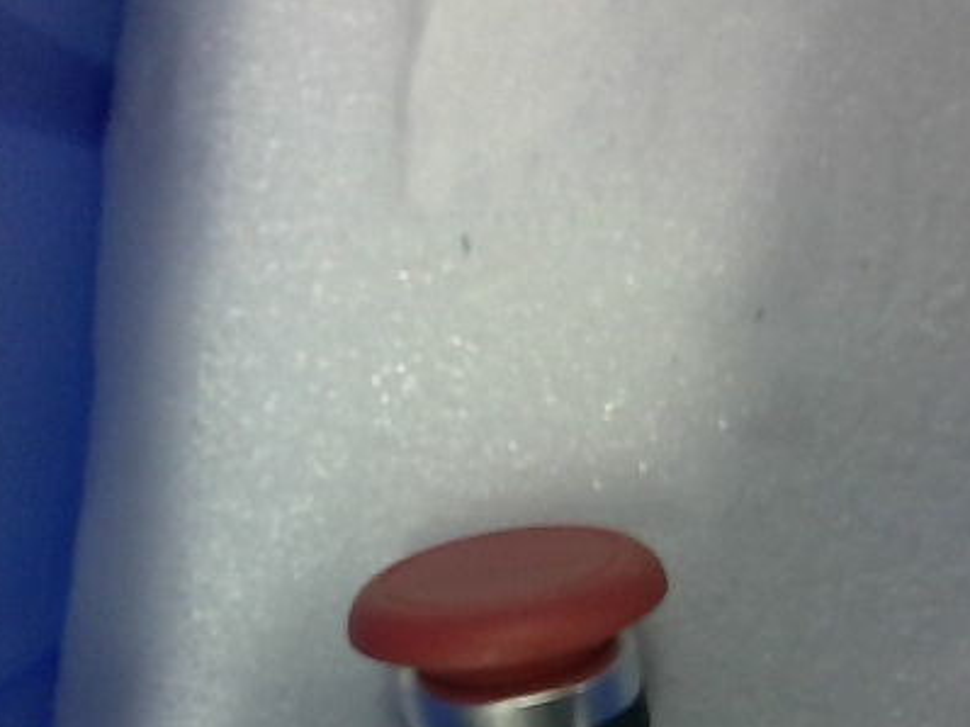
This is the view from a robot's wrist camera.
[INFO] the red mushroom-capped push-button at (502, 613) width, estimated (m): 0.04
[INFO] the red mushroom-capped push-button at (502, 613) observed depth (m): 0.13
